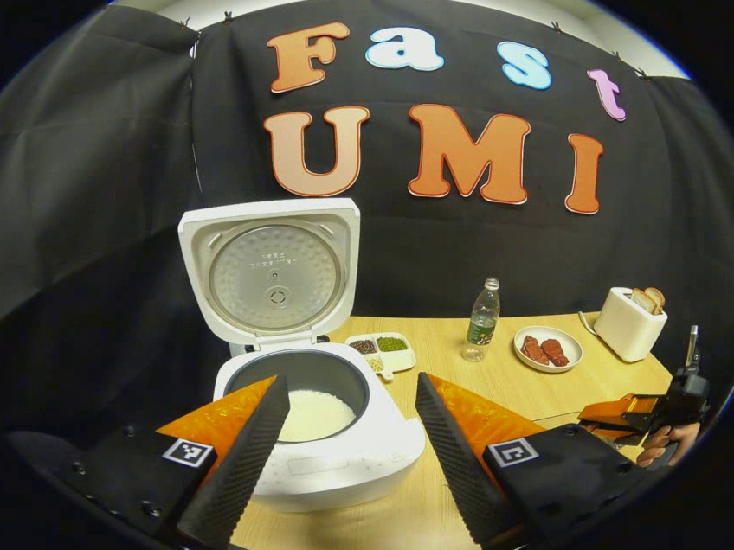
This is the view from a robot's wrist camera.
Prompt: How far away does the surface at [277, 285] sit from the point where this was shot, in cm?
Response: Its depth is about 37.7 cm.

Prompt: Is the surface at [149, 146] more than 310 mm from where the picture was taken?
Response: yes

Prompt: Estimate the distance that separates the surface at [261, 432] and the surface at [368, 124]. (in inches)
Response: Straight line: 31.8 in.

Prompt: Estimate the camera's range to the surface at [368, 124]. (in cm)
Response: 67.4 cm, roughly.

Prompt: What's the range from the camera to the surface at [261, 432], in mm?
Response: About 98 mm.

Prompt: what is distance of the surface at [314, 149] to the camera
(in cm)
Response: The depth is 72.6 cm.

